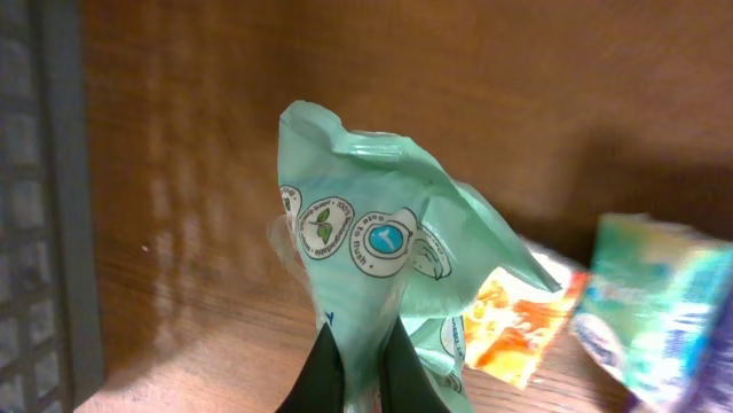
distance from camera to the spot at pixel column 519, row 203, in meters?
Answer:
~0.210 m
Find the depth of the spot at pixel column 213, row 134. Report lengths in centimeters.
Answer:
~23.7 cm
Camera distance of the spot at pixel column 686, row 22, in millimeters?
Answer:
~178 mm
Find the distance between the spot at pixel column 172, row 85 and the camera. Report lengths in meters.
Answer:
~0.236 m
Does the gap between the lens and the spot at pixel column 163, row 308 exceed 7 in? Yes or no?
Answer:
yes
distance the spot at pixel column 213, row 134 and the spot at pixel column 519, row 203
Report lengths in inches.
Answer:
~7.5 in
